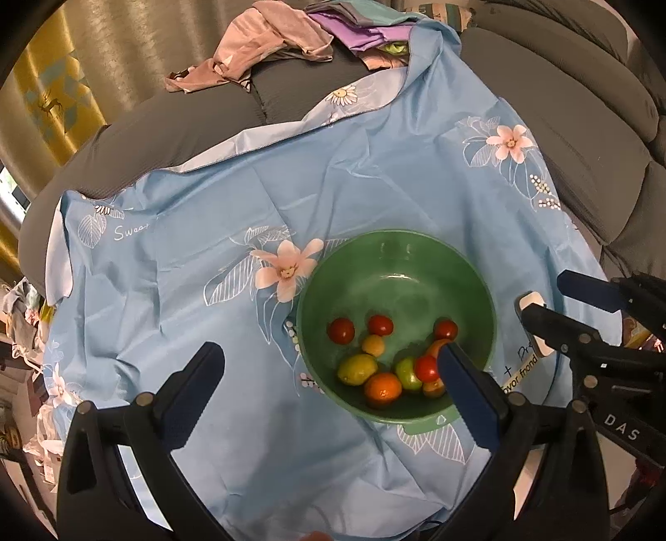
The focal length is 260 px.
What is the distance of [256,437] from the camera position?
0.249 metres

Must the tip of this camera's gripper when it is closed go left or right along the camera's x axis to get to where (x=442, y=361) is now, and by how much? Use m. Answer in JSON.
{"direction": "right", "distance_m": 0.048}

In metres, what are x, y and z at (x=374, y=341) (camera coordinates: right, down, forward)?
(0.045, 0.079, 0.279)

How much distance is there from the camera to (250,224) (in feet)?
1.316

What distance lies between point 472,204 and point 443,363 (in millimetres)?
409

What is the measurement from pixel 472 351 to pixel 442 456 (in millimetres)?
132

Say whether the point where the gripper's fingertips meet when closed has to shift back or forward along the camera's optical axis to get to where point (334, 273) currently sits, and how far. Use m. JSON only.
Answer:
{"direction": "forward", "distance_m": 0.157}

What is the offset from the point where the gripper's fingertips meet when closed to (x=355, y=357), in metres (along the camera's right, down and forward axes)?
(0.023, 0.058, 0.138)

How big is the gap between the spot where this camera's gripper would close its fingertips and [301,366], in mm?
157

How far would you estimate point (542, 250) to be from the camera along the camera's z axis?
0.337 meters

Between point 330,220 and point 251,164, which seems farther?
point 251,164

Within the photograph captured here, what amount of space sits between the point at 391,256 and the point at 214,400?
29.4cm

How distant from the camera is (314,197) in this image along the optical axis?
0.415 metres

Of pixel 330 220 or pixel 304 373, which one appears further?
pixel 330 220

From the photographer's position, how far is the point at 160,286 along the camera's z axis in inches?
13.71

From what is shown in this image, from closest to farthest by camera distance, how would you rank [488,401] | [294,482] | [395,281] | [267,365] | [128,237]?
[488,401] < [294,482] < [267,365] < [395,281] < [128,237]

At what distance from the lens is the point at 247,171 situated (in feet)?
1.550

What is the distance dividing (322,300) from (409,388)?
0.455ft

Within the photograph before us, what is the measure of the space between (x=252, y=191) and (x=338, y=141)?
0.206m

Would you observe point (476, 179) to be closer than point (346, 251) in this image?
No

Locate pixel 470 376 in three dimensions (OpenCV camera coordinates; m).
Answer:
(0.049, 0.038, 0.077)

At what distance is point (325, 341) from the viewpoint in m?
0.287

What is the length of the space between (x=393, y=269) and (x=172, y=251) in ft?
1.215

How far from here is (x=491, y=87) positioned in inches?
16.76

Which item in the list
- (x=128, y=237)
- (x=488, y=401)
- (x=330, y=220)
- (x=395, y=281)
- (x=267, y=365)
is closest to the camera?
(x=488, y=401)

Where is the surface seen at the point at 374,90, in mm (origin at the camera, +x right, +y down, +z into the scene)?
(89, -399, 450)

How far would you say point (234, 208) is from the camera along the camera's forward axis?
42.4cm
